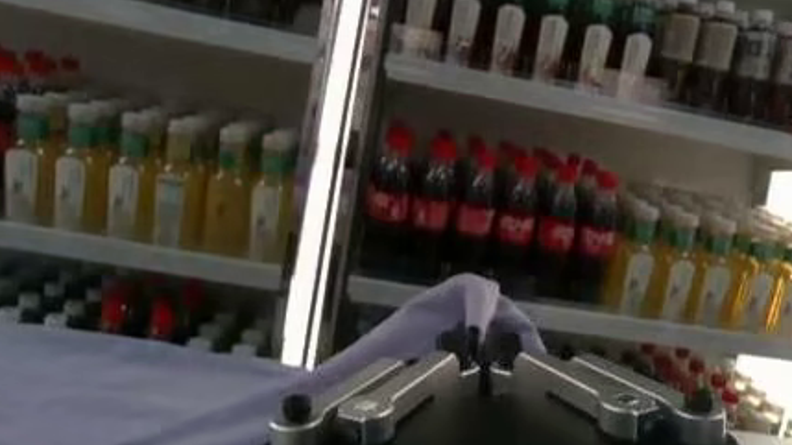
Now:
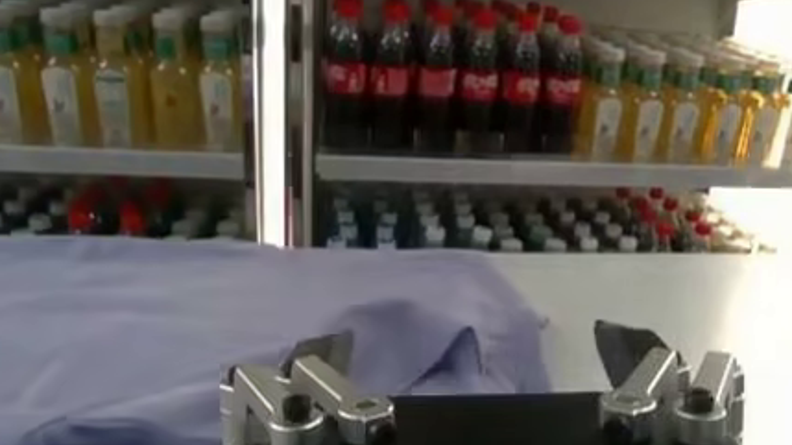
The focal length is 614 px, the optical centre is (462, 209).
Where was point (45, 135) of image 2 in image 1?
[100, 226]
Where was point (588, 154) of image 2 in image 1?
[616, 306]
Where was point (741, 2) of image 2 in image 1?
[774, 174]
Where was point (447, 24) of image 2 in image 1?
[491, 167]
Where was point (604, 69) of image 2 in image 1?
[638, 225]
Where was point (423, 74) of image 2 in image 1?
[463, 210]
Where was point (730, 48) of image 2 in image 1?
[762, 218]
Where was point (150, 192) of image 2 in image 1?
[183, 292]
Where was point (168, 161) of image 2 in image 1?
[208, 264]
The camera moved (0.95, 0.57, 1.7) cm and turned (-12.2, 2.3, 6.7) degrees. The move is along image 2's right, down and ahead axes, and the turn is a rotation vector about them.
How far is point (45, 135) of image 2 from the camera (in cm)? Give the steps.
Same point in image 1: (100, 226)
Lens distortion: small
Without the rotation = (100, 226) rotated by (12.2, -2.3, -6.7) degrees = (59, 139)
Disparity in x = 59 - 45 = 14 px
Pixels from centre = 59 - 462 = -403 px
Depth = (focal length × move right - pixels from centre × move ahead) / disparity = (614 × 0.95 - (-403) × 1.7) / 14 = (583.3 - (-685.1)) / 14 = 1268.4 / 14 = 90.6 cm
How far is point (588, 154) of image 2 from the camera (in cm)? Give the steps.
Same point in image 1: (616, 306)
Lens distortion: small
Without the rotation = (616, 306) rotated by (12.2, -2.3, -6.7) degrees = (591, 158)
Disparity in y = 158 - 154 = 4 px, too small to triangulate
Depth ≈ 105.1 cm
